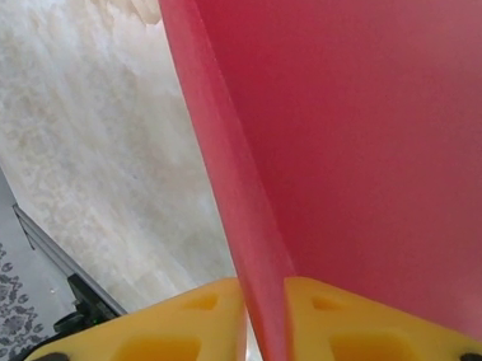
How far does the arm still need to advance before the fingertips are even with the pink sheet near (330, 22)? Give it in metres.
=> 0.049 m
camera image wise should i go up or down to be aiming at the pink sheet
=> up
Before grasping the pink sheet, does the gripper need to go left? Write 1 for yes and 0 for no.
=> 0
